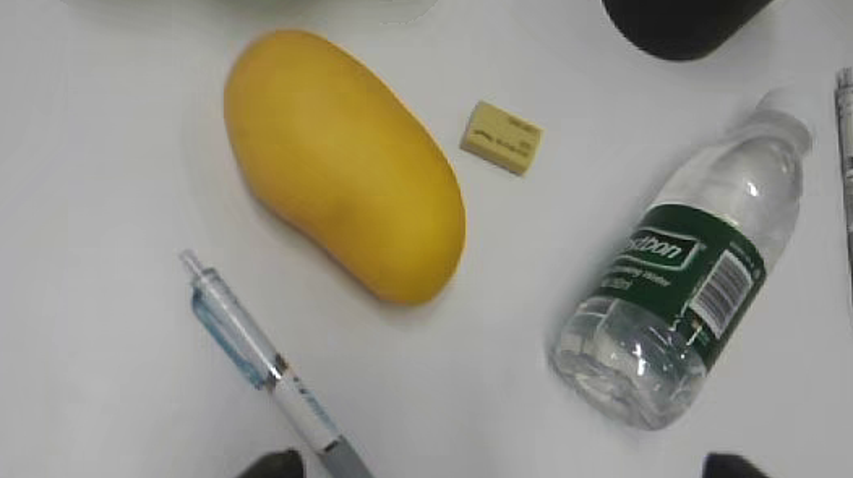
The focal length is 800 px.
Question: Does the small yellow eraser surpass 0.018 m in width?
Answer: yep

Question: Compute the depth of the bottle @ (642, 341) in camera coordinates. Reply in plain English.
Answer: Roughly 0.306 m.

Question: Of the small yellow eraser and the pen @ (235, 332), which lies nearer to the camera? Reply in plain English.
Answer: The nearer one is the pen.

